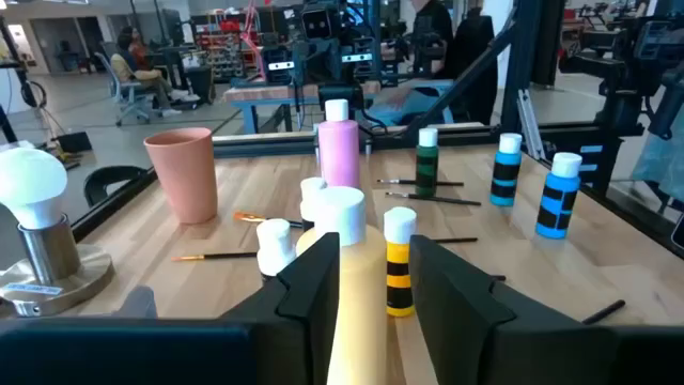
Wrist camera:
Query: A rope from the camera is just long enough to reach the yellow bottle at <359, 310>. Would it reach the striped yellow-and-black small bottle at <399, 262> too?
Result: no
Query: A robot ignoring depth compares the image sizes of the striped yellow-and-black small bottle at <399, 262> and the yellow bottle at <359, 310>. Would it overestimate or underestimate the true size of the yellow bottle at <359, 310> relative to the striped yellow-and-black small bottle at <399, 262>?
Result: overestimate
